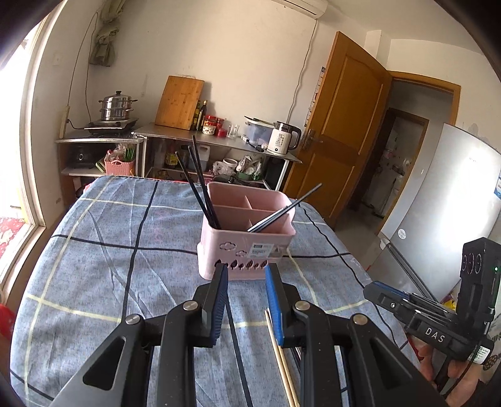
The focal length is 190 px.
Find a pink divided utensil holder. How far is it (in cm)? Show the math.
Location: (237, 199)
Edge pixels: (240, 279), (253, 187)
Size in the image = sqrt((253 - 240)^2 + (279 - 187)^2) = 93 px
Physical size: about 17.1 cm
Distance = focal length * physical size / size in the image = 190 * 17.1 / 93 = 34.9 cm
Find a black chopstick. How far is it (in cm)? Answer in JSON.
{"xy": [207, 201], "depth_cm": 26.8}
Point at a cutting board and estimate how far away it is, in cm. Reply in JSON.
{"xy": [181, 92], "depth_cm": 123.0}
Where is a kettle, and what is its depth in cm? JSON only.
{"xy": [281, 139], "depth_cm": 125.6}
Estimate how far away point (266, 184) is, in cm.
168.0
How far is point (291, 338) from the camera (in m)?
0.065
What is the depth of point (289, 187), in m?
1.621
